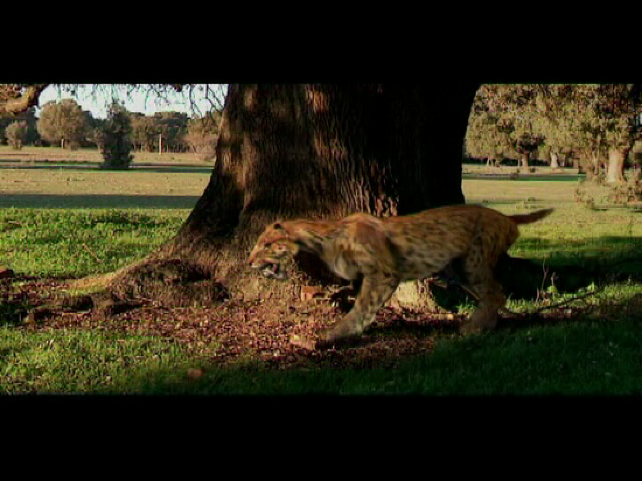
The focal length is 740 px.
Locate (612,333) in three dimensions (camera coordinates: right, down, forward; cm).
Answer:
(261, 83, 664)

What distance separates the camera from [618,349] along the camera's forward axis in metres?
6.25

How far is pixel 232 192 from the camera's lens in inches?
341

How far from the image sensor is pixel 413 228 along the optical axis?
16.1 feet

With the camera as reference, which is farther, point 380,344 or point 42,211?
point 42,211

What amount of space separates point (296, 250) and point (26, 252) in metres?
10.7

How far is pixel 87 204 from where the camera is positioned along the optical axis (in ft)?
81.1

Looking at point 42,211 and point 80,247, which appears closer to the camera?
point 80,247

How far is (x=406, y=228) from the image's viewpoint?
4910 millimetres

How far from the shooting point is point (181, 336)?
6.75 m

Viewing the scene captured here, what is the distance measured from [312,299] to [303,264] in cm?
33

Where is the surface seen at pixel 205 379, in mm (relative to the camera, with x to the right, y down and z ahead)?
(-883, 1062, 5656)

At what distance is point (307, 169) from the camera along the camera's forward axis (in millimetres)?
7402

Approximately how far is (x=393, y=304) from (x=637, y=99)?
7.54 m

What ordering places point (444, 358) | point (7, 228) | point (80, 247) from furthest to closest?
point (7, 228), point (80, 247), point (444, 358)

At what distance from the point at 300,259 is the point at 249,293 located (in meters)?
1.14

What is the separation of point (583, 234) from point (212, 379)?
14939mm

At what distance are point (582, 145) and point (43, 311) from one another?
17.2 m

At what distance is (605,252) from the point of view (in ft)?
51.8

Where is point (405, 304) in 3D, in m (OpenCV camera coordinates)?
(0.81, 0.61, 7.06)

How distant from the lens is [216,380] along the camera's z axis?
5.60 meters

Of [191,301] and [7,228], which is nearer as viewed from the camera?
[191,301]

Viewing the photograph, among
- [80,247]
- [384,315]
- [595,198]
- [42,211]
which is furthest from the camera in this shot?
[595,198]
